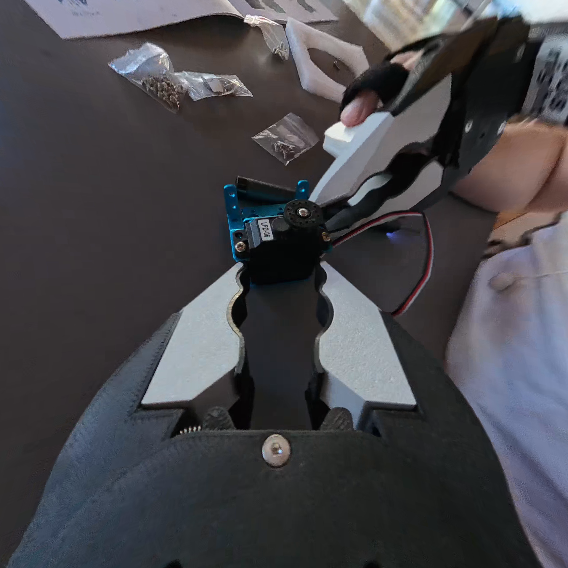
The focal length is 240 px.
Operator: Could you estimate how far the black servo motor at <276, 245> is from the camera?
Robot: Maybe 0.127 metres.
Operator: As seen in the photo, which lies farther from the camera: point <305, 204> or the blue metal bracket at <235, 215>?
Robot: I think the blue metal bracket at <235, 215>.
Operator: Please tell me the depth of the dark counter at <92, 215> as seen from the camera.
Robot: Its depth is about 0.141 metres.
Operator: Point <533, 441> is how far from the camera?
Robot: It's roughly 0.154 metres from the lens.
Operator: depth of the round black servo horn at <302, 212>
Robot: Its depth is about 0.124 metres.
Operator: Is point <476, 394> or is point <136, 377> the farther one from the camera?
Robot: My answer is point <476, 394>.
